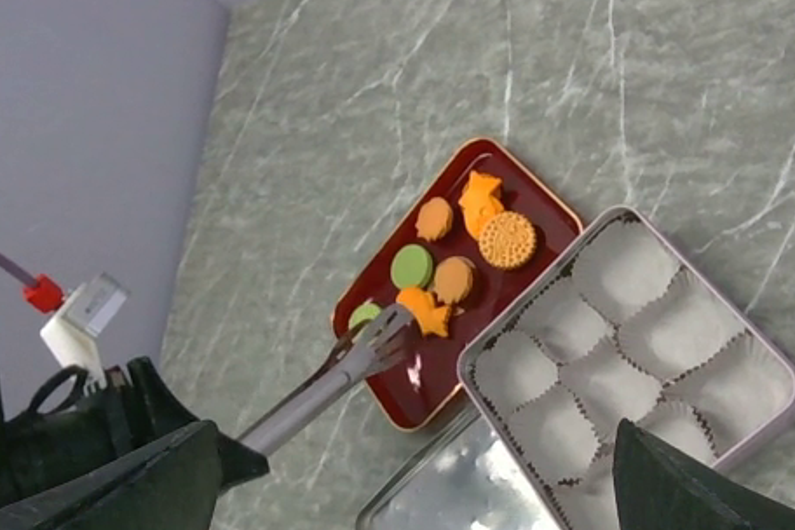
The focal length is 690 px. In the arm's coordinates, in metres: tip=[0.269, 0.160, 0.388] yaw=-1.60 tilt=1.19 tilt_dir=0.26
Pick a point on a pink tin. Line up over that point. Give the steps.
Pink tin: pixel (790, 394)
Spot straight below the gripper: (774, 485)
Gap right in the image ≈ 0.018 m
Gap up in the image ≈ 0.057 m
Image right, in the arm's axes = (cos(yaw), sin(yaw)) = (cos(-1.60), sin(-1.60)) = (-0.029, -1.000)
Image up, in the arm's axes = (-sin(yaw), cos(yaw)) = (1.000, -0.029)
Move = gap right * image right + gap up * image up = 0.018 * (-0.029, -1.000) + 0.057 * (1.000, -0.029) = (0.056, -0.020) m
New position = tip + move = (0.269, 0.160) + (0.056, -0.020) = (0.325, 0.140) m
Length of the move = sqrt(0.056^2 + (-0.020)^2) = 0.059 m
Lined up before moving (within 0.02 m)? 0.059 >= 0.02, so no
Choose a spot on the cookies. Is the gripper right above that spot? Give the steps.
Cookies: pixel (508, 241)
Spot straight below the gripper: (774, 485)
Gap right in the image ≈ -0.179 m
Gap up in the image ≈ 0.203 m
Image right, in the arm's axes = (cos(yaw), sin(yaw)) = (cos(-1.60), sin(-1.60)) = (-0.029, -1.000)
Image up, in the arm's axes = (-sin(yaw), cos(yaw)) = (1.000, -0.029)
Move = gap right * image right + gap up * image up = -0.179 * (-0.029, -1.000) + 0.203 * (1.000, -0.029) = (0.208, 0.173) m
New position = tip + move = (0.269, 0.160) + (0.208, 0.173) = (0.477, 0.333) m
Length of the move = sqrt(0.208^2 + 0.173^2) = 0.271 m
Lined up (within 0.02 m)? 0.271 >= 0.02, so no
